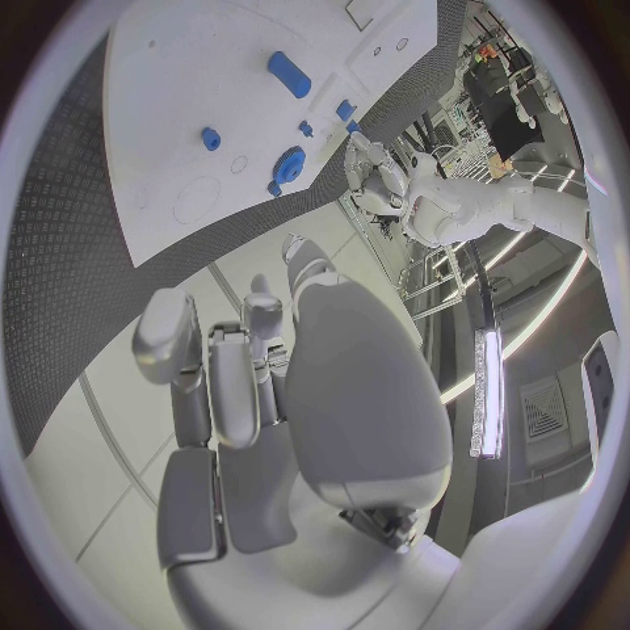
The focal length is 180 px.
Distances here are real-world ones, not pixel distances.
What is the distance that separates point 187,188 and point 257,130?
3.77 inches

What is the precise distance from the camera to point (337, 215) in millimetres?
1217

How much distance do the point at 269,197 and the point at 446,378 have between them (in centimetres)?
279.1

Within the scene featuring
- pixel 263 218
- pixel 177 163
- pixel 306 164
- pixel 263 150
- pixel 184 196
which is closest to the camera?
pixel 177 163

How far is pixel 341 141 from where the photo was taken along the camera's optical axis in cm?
30.6

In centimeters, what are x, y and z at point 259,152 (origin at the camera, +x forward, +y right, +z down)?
(19.3, -6.5, -17.2)

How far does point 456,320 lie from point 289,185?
9.780 feet

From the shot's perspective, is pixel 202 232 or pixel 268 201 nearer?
pixel 202 232

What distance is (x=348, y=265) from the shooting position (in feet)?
3.970

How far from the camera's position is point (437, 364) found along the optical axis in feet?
7.025

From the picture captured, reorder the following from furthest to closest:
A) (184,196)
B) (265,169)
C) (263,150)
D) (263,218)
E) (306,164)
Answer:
(263,218) → (306,164) → (265,169) → (263,150) → (184,196)

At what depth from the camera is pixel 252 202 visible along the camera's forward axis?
0.293 metres

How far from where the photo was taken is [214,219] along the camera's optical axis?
0.800 feet

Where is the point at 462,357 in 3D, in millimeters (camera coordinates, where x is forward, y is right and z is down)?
(1916, 2180, 488)

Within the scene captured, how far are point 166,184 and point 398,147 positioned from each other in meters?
1.302

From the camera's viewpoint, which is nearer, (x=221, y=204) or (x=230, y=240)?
(x=221, y=204)

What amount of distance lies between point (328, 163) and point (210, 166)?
32.3 centimetres

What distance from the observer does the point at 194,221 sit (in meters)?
0.206

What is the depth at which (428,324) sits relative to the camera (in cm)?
226.8

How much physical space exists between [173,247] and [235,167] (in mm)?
129

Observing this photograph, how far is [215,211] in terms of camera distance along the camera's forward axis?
9.07 inches

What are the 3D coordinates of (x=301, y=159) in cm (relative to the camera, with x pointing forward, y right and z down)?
(25.0, -1.2, -20.5)

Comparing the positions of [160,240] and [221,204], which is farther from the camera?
[221,204]
